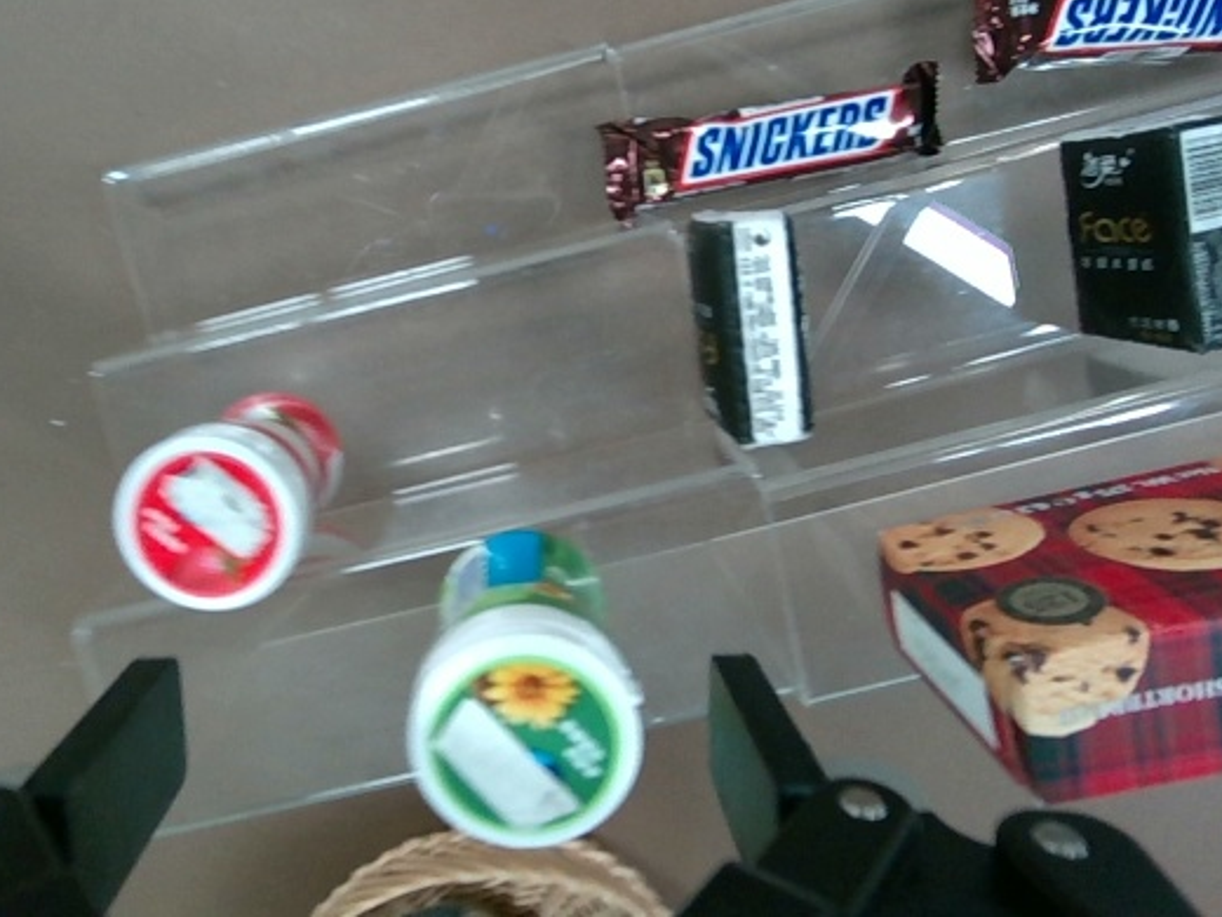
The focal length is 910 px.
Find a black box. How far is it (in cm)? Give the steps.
Location: (1155, 233)
Edges: (1150, 129), (1172, 349)
Apparent span = sqrt((1172 - 1150)^2 + (349 - 129)^2) = 221 px
True span ≈ 7.2 cm
Distance = focal length * true span / apparent span = 910 * 7.2 / 221 = 29.6 cm
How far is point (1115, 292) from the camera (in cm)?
31.3
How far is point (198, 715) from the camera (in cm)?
33.6
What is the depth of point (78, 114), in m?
0.423
